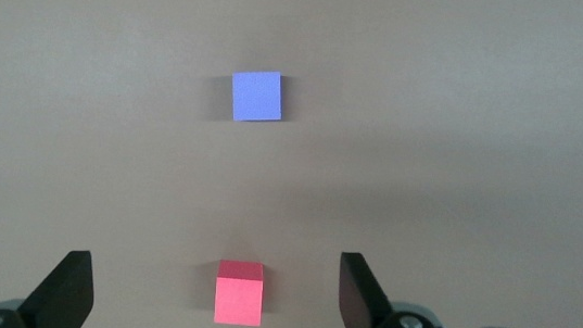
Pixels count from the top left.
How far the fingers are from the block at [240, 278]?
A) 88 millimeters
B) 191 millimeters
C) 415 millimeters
C
